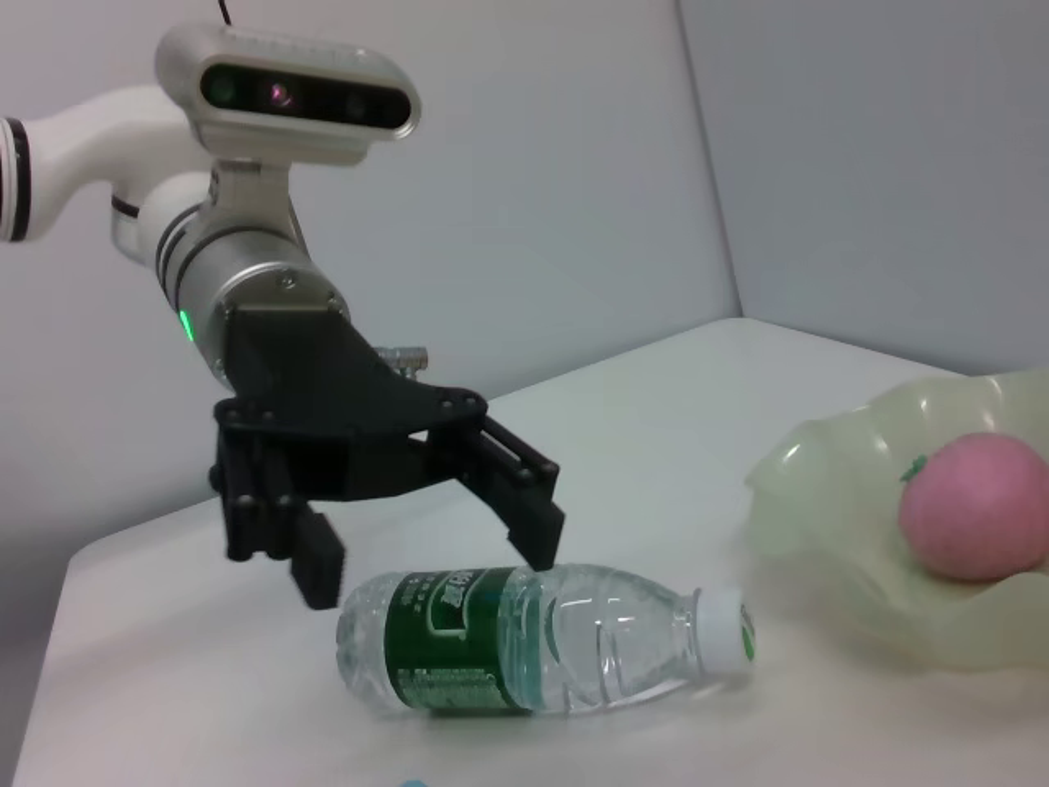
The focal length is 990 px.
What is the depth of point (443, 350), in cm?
86.0
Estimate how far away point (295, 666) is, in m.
0.513
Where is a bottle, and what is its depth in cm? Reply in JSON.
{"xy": [541, 640], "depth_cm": 39.7}
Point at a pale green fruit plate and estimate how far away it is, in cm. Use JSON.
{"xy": [818, 523], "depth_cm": 47.1}
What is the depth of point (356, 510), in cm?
69.5
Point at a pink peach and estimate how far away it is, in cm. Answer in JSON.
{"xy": [974, 507], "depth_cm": 41.1}
